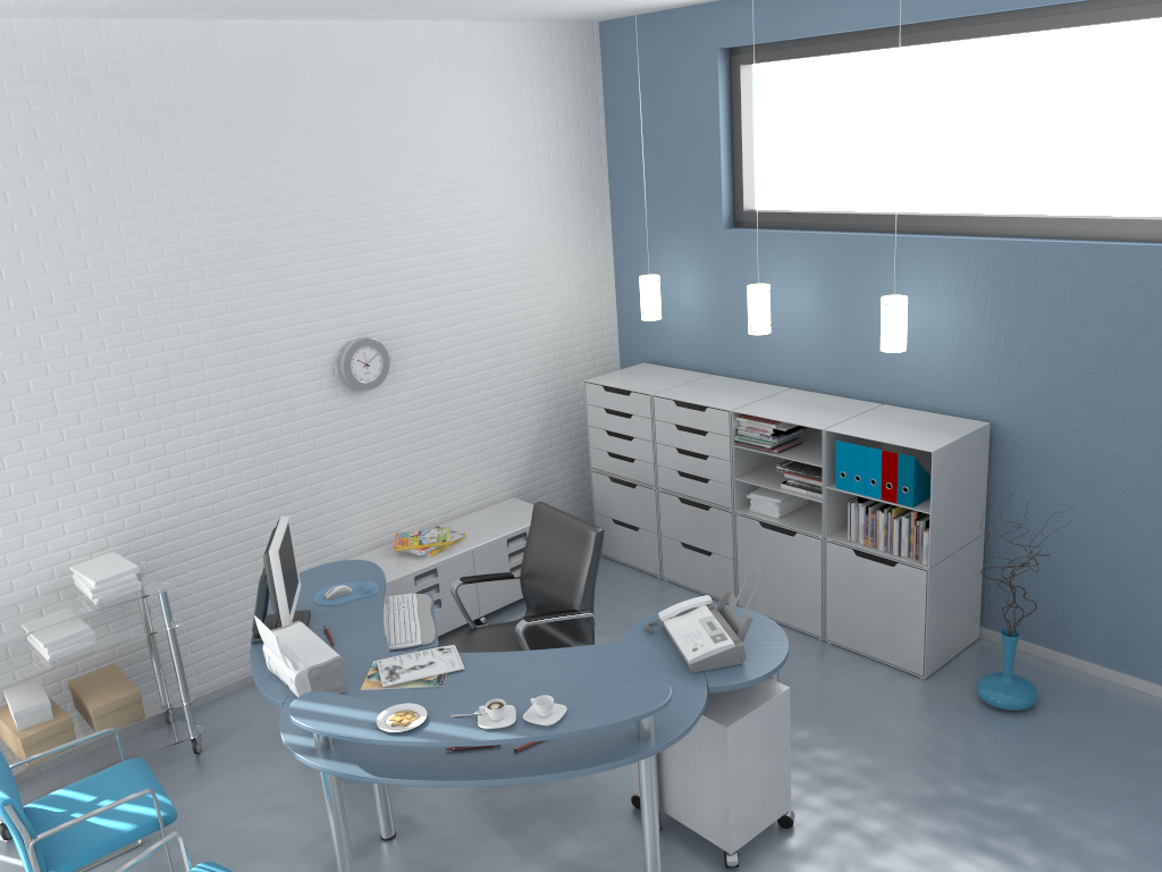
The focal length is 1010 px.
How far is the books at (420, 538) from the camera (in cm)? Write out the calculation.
Edge pixels: (394, 547), (454, 539)
Actual size ≈ 33.1 cm
Size in the image = √((454 - 394)² + (547 - 539)²) = 61 px
Depth = focal length · actual size / size in the image = 1010 · 33.1 / 61 = 548.0 cm
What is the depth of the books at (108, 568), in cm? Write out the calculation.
Edge pixels: (70, 566), (139, 571)
Actual size ≈ 29.9 cm
Size in the image = √((139 - 70)² + (571 - 566)²) = 69 px
Depth = focal length · actual size / size in the image = 1010 · 29.9 / 69 = 437.7 cm
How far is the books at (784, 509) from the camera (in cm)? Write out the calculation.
Edge pixels: (750, 502), (810, 502)
Actual size ≈ 32.6 cm
Size in the image = 810 - 750 = 60 px
Depth = focal length · actual size / size in the image = 1010 · 32.6 / 60 = 548.8 cm
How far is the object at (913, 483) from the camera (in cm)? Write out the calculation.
Edge pixels: (911, 455), (910, 507)
Actual size ≈ 23.7 cm
Size in the image = √((911 - 910)² + (507 - 455)²) = 52 px
Depth = focal length · actual size / size in the image = 1010 · 23.7 / 52 = 460.3 cm
